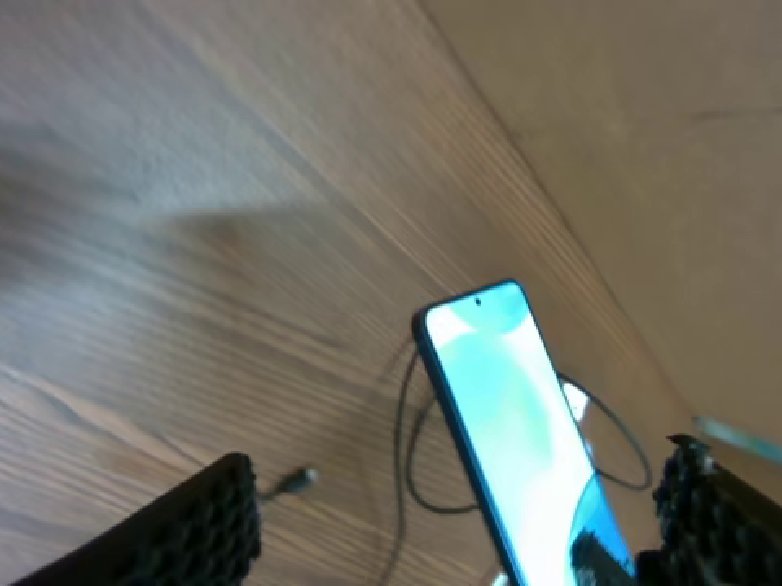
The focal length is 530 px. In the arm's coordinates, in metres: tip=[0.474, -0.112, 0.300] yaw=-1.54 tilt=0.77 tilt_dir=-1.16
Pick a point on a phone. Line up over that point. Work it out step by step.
Phone: pixel (478, 334)
Spot straight below the gripper: (107, 272)
Offset right in the picture ≈ 0.104 m
Offset up in the picture ≈ -0.011 m
Picture right, in the arm's axes = (cos(yaw), sin(yaw)) = (cos(-1.54), sin(-1.54)) = (0.031, -1.000)
Picture up, in the arm's axes = (-sin(yaw), cos(yaw)) = (1.000, 0.031)
Move = offset right × picture right + offset up × picture up = 0.104 × (0.031, -1.000) + (-0.011) × (1.000, 0.031) = (-0.008, -0.104) m
Goal = tip + move = (0.474, -0.112) + (-0.008, -0.104) = (0.466, -0.216) m
Distance to move = √((-0.008)² + (-0.104)²) = 0.104 m
Lined up before the move (within 0.02 m)? 0.104 ≥ 0.02, so no
